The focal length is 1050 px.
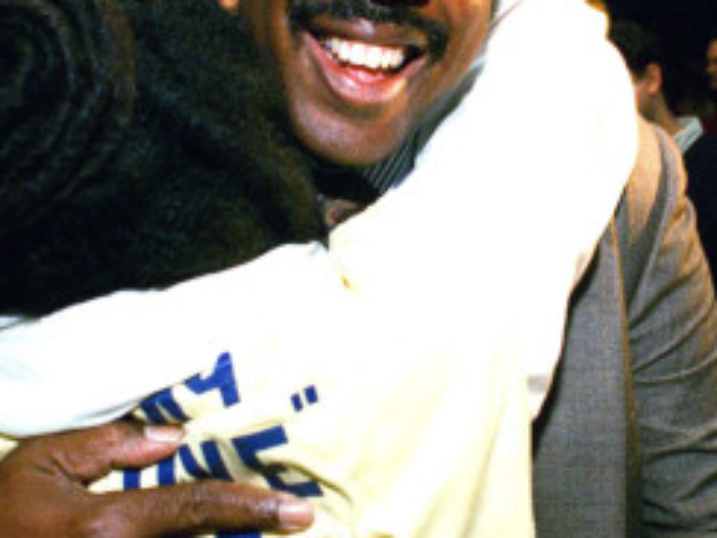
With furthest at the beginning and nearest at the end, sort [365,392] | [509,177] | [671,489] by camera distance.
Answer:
1. [671,489]
2. [509,177]
3. [365,392]

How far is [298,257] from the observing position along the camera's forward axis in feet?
2.36

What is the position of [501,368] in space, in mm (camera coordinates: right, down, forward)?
(93, 65, 683)

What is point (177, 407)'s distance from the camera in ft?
2.19

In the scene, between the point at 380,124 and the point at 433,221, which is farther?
the point at 380,124

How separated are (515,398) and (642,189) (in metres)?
0.35

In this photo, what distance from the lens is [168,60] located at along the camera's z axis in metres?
0.73

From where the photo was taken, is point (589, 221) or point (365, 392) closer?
point (365, 392)

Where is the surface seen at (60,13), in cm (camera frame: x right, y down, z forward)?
(-18, -16, 65)

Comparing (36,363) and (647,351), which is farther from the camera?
(647,351)

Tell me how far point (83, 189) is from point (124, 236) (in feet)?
0.17

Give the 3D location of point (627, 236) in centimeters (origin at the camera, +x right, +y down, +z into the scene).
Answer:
(25, -3, 96)

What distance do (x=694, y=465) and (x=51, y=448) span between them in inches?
22.8

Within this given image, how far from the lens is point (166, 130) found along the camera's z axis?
28.1 inches

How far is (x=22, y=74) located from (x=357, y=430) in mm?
289

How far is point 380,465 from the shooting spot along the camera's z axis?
2.11 ft

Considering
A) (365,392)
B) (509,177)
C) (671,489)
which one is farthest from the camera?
(671,489)

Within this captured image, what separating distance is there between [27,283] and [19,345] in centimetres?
4

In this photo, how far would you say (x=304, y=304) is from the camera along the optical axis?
66cm

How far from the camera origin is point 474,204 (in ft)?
2.45

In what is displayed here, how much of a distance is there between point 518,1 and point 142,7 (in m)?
0.46

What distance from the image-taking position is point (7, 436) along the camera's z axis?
2.41 feet

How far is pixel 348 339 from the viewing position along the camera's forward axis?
0.64m
